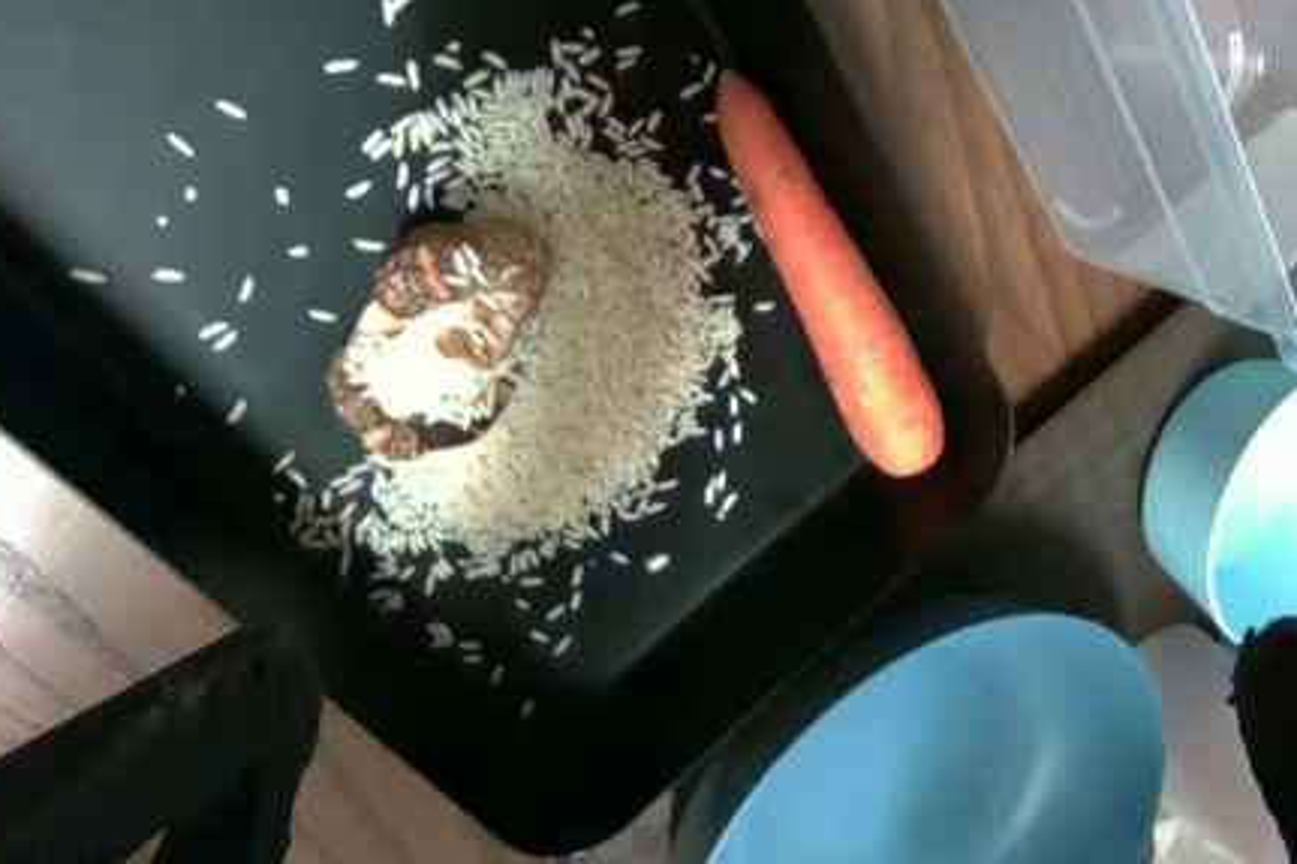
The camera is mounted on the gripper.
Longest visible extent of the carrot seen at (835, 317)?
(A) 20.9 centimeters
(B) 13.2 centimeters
B
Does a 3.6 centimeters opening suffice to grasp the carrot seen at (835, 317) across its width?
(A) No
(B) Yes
B
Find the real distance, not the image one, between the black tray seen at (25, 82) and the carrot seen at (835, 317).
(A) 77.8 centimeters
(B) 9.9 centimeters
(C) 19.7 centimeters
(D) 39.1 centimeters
C
